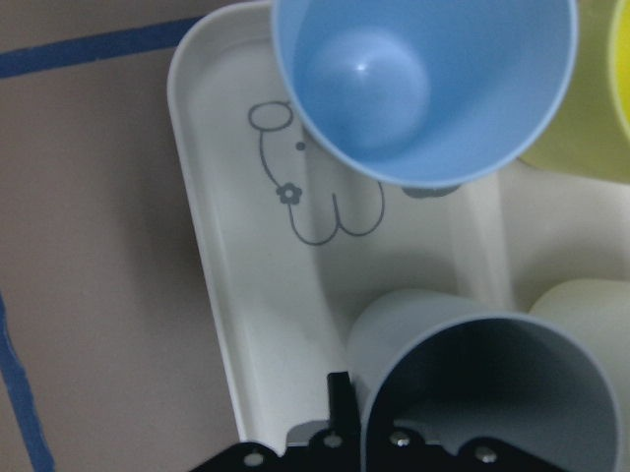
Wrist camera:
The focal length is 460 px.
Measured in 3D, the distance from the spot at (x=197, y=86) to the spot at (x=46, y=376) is 13.8cm.
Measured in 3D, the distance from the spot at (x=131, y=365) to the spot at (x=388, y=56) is 16.9cm.
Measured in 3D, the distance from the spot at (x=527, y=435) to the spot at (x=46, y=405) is 19.2cm.
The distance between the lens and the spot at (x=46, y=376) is 19.4cm.
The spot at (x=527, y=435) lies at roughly 15.6cm from the camera.
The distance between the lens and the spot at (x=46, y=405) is 19.5cm.
